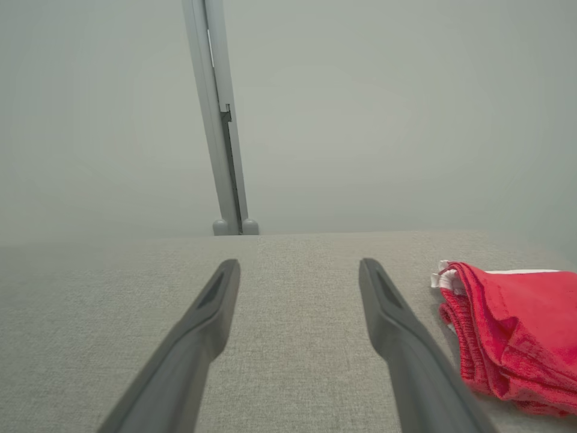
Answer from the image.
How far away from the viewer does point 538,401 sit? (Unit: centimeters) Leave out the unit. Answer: 14.9
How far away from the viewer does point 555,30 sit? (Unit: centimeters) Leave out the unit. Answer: 54.0
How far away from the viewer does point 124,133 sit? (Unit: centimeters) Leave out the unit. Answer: 66.4
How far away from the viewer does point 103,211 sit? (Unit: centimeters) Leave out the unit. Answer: 74.7
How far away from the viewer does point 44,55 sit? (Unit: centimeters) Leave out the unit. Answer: 60.2
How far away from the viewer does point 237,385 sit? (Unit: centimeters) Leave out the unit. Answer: 19.5
